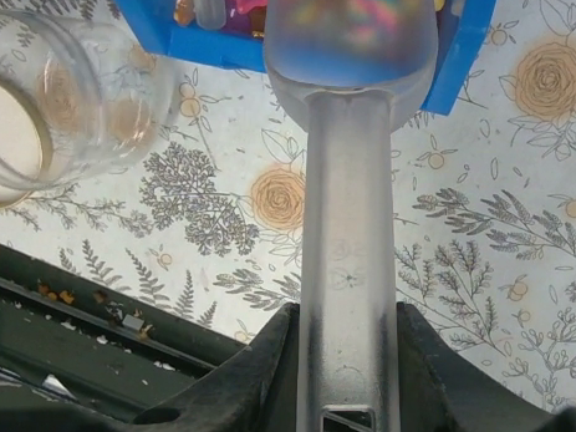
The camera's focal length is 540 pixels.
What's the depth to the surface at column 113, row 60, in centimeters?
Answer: 34.0 centimeters.
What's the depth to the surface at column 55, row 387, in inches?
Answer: 16.5 inches.
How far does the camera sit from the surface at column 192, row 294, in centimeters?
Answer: 37.6 centimeters.
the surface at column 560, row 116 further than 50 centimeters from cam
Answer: Nope.
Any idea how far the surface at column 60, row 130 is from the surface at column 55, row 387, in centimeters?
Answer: 19.5 centimeters.
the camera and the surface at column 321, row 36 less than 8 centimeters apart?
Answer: Nope.
